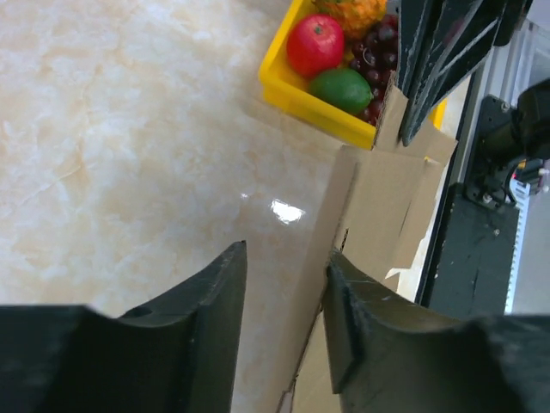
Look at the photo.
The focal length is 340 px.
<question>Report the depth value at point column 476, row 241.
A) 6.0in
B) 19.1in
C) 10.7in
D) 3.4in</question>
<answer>B</answer>
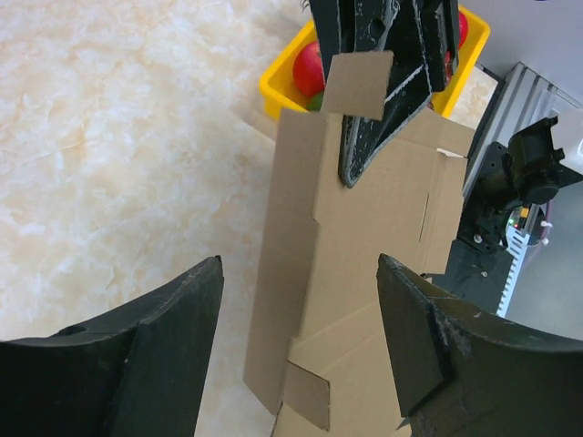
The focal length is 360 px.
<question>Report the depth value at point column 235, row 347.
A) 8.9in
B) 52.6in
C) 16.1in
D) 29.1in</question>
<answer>C</answer>
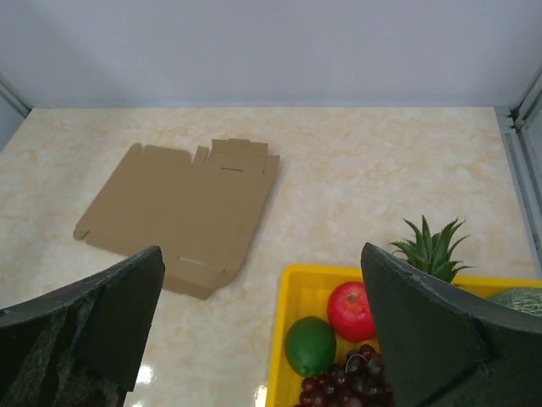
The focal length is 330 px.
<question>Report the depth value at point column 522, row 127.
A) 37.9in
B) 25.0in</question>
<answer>B</answer>
